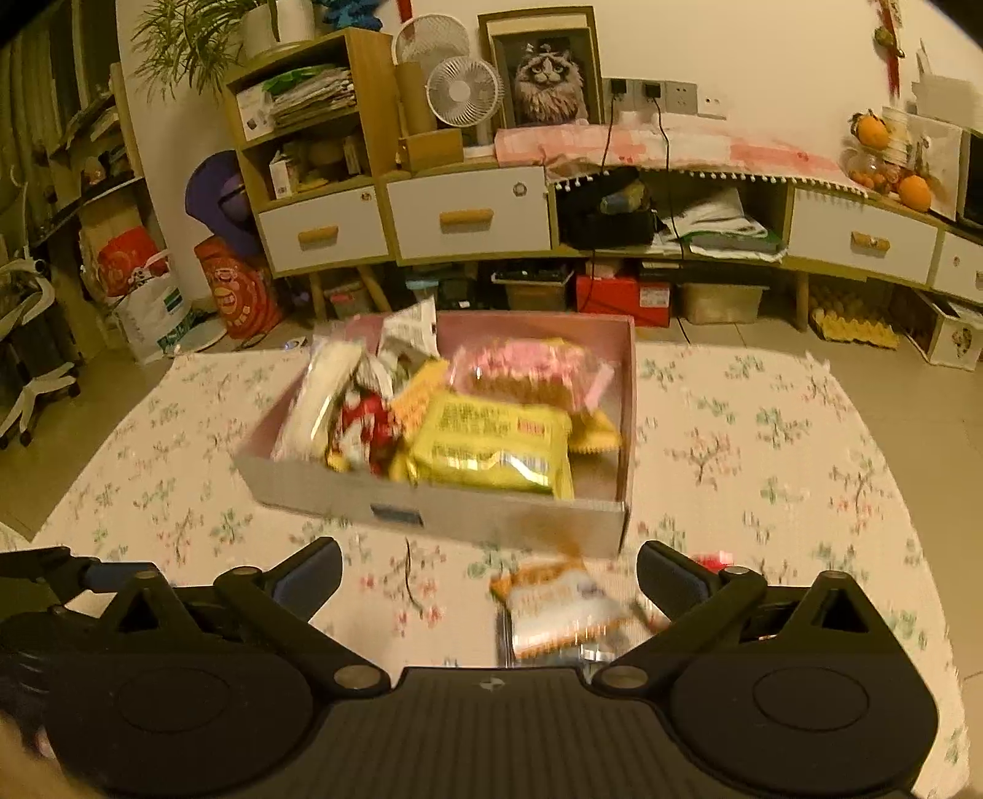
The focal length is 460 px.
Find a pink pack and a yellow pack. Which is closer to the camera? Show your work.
Pink pack: pixel (531, 369), depth ≈ 25.9 cm
Yellow pack: pixel (491, 442), depth ≈ 22.7 cm
Comparison: 22.7 < 25.9
Answer: yellow pack
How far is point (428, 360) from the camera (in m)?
0.334
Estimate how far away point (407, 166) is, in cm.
89.0
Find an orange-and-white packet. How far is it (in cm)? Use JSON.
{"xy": [556, 608], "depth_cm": 17.8}
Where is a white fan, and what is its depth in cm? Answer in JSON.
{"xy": [464, 92], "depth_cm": 82.8}
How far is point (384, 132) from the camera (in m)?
0.873
